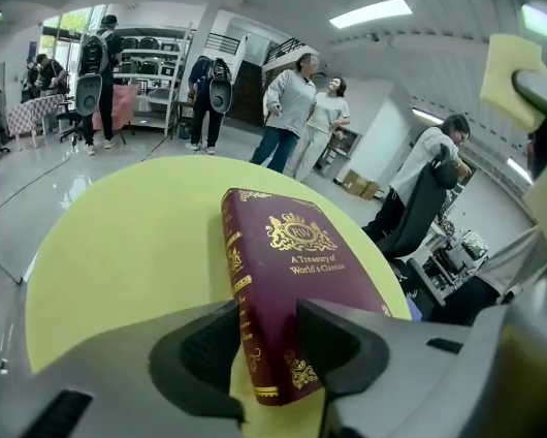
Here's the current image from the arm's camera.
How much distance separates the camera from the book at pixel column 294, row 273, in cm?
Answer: That's 13.4 centimetres.
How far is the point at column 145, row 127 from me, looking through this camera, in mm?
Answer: Approximately 2212 millimetres.
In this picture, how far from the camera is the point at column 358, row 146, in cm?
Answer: Close to 303.1 centimetres.
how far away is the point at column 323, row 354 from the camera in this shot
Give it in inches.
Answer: It's 2.3 inches away.
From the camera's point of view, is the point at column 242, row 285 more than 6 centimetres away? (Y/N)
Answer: Y
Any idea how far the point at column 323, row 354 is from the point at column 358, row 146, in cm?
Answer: The distance is about 387.4 centimetres.
